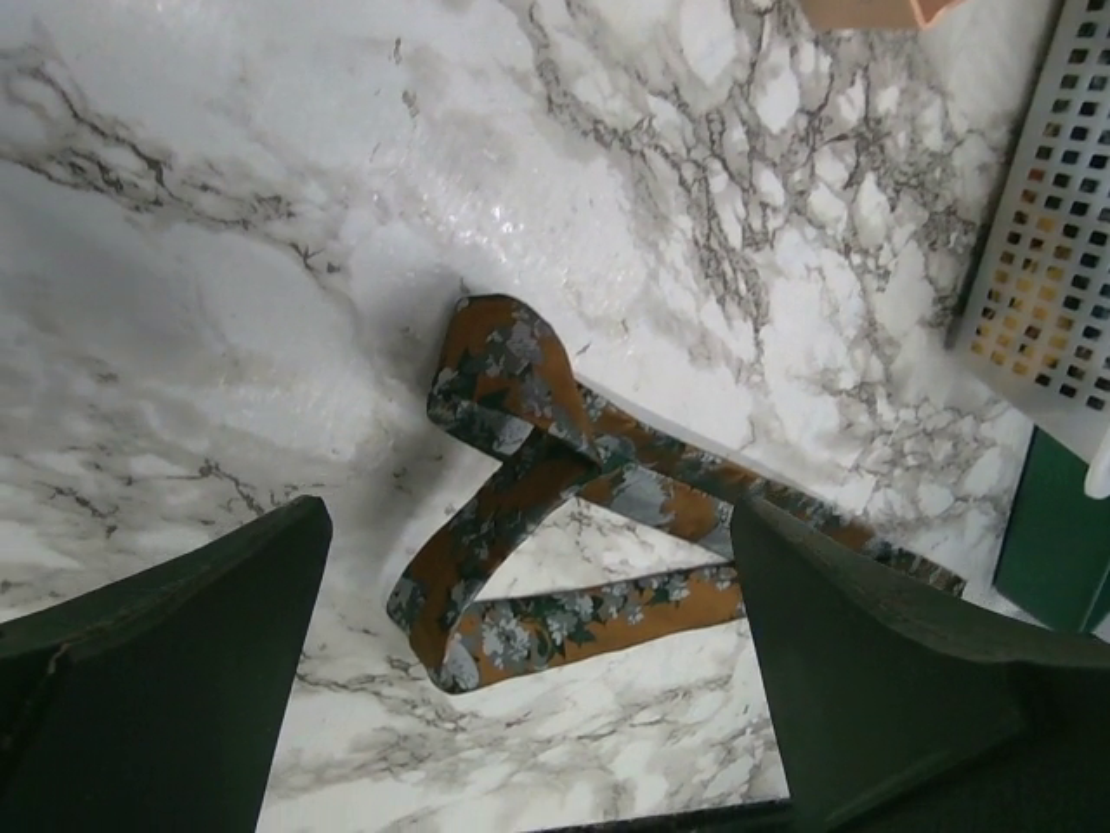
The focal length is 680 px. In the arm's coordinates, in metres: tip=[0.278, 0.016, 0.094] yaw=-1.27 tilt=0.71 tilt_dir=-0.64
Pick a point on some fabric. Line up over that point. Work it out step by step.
Fabric: at (507, 394)
Where the gripper would land: (386, 383)
Gap right in the picture: about 0.020 m
Gap up in the picture: about 0.006 m
Picture right, in the arm's axes = (cos(yaw), sin(yaw)) = (cos(-1.27), sin(-1.27)) = (0.296, -0.955)
Picture up, in the arm's axes = (-sin(yaw), cos(yaw)) = (0.955, 0.296)
Move = gap right * picture right + gap up * picture up = 0.020 * (0.296, -0.955) + 0.006 * (0.955, 0.296) = (0.012, -0.017) m
Goal = tip + move = (0.278, 0.016) + (0.012, -0.017) = (0.290, -0.001) m
Distance to move = sqrt(0.012^2 + (-0.017)^2) = 0.021 m
Lined up before moving (within 0.02 m)? 0.021 >= 0.02, so no
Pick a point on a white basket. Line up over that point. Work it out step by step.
White basket: at (1034, 328)
Where the gripper would land: (386, 383)
Gap right in the picture: about 0.325 m
Gap up in the picture: about -0.031 m, ignoring height (the point only appears above the landing spot because of the viewpoint)
Picture right, in the arm's axes = (cos(yaw), sin(yaw)) = (cos(-1.27), sin(-1.27)) = (0.296, -0.955)
Picture up, in the arm's axes = (-sin(yaw), cos(yaw)) = (0.955, 0.296)
Move = gap right * picture right + gap up * picture up = 0.325 * (0.296, -0.955) + (-0.031) * (0.955, 0.296) = (0.067, -0.320) m
Goal = tip + move = (0.278, 0.016) + (0.067, -0.320) = (0.345, -0.304) m
Distance to move = sqrt(0.067^2 + (-0.320)^2) = 0.327 m
Lined up before moving (within 0.02 m)? 0.327 >= 0.02, so no
